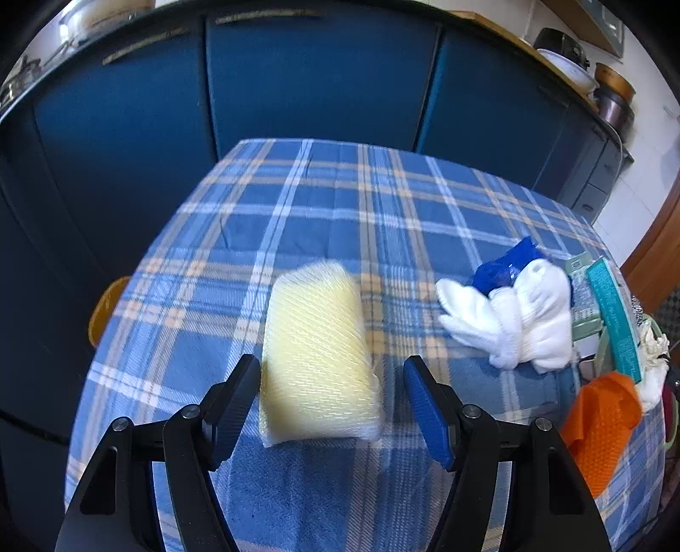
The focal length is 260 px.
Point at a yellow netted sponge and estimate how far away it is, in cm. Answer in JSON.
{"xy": [319, 388], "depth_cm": 9.8}
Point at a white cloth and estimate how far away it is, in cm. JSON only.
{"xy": [522, 322], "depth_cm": 10.9}
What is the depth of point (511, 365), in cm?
11.4
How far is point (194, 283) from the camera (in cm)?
15.2
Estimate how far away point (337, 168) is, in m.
0.247
